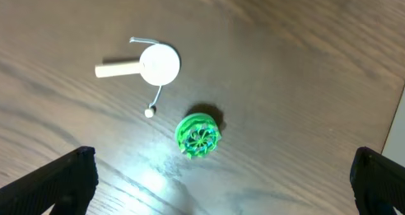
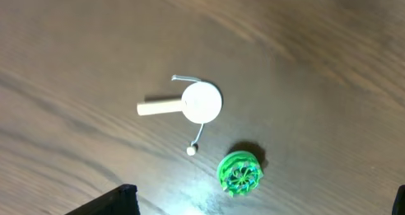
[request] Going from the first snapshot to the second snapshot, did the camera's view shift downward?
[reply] No.
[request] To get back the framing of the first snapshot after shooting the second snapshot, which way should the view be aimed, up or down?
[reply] Down.
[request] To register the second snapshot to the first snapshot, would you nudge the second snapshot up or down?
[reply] Up.
